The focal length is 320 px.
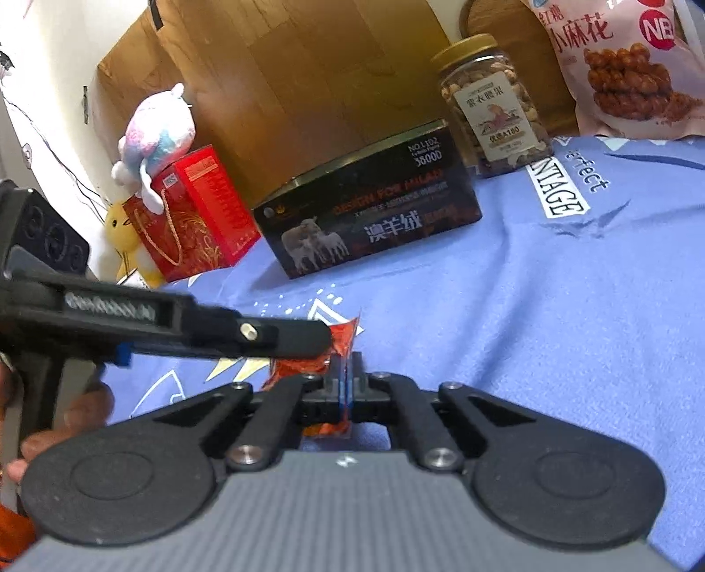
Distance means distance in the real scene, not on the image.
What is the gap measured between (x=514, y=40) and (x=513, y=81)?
102mm

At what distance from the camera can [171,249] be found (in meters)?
0.52

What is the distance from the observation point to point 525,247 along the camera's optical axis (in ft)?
0.55

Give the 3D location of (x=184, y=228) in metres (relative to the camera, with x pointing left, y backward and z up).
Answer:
(0.253, -0.478, 0.086)

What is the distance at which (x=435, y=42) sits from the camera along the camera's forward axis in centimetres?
31.7

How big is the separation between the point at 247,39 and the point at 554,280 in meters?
0.49

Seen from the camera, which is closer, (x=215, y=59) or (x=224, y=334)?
(x=224, y=334)

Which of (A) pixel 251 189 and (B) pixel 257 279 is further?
(A) pixel 251 189

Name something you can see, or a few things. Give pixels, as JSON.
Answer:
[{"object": "red snack packet", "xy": [342, 339]}, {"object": "pink twist-snack bag", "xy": [626, 71]}]

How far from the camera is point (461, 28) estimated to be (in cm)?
30.1

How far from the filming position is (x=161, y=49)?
16.08 inches

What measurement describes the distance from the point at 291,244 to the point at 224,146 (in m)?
0.32

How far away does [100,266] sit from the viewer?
2.223ft

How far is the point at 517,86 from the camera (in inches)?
9.94

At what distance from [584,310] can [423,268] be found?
0.382 ft

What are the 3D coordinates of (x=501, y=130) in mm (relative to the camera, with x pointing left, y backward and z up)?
(-162, -281, 155)

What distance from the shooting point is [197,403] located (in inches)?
2.93

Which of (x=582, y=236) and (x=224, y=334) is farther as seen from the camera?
(x=582, y=236)
